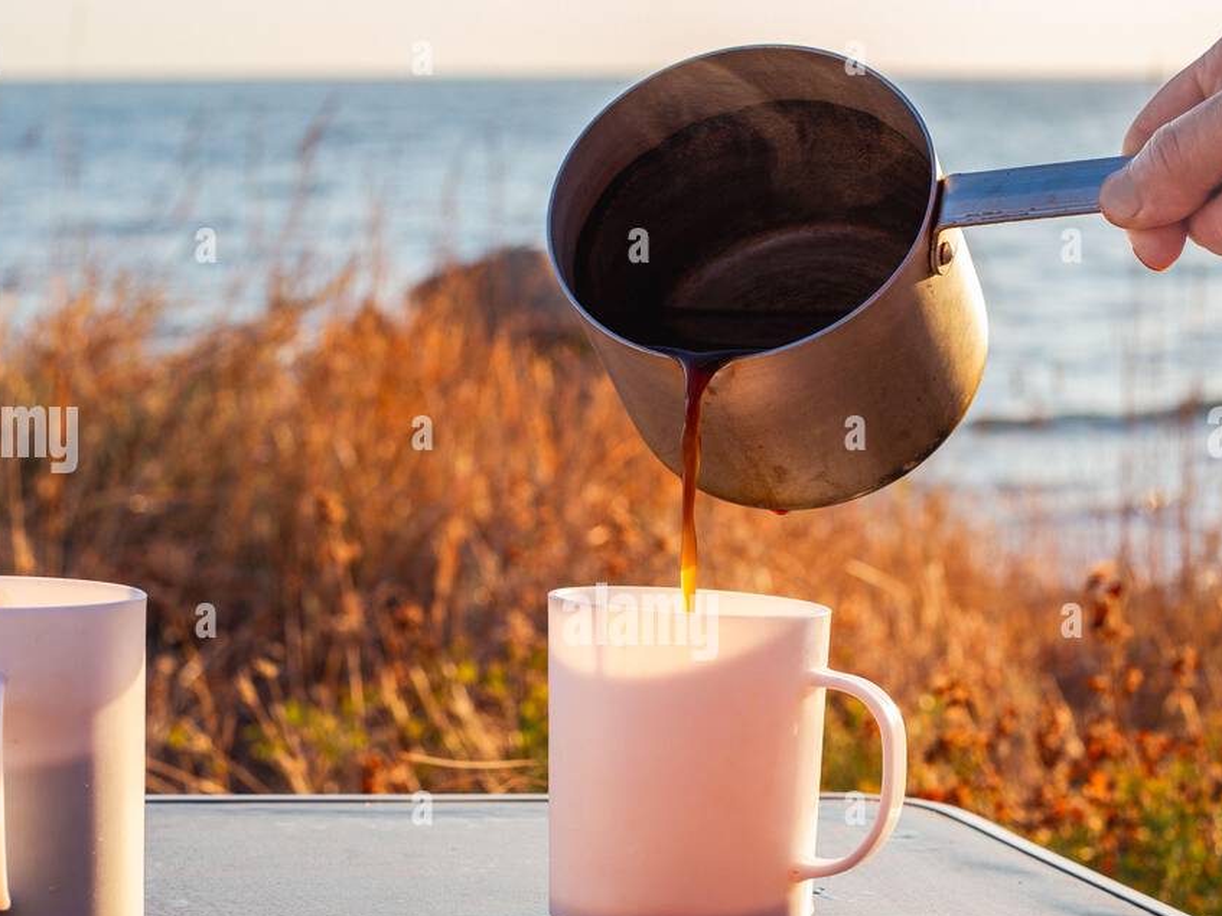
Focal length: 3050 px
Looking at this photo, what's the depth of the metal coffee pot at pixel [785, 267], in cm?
That's 90.1 cm.
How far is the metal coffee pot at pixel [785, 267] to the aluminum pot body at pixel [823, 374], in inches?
Looks like 4.1 in.
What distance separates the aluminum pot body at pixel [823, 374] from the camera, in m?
0.806 m or so.
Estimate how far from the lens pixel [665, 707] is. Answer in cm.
I'd estimate 79.9 cm.
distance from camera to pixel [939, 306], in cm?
Roughly 82.5 cm from the viewpoint.
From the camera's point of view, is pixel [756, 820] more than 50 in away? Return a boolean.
false
